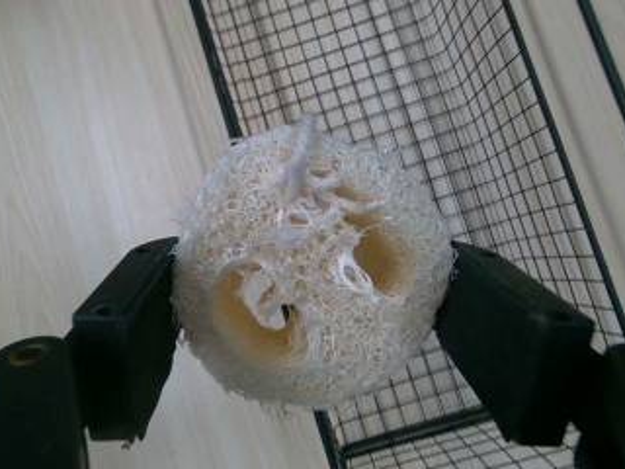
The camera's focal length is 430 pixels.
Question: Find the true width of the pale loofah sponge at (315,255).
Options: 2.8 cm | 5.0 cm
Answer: 5.0 cm

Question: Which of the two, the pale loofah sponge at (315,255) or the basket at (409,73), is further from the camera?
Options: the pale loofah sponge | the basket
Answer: the basket

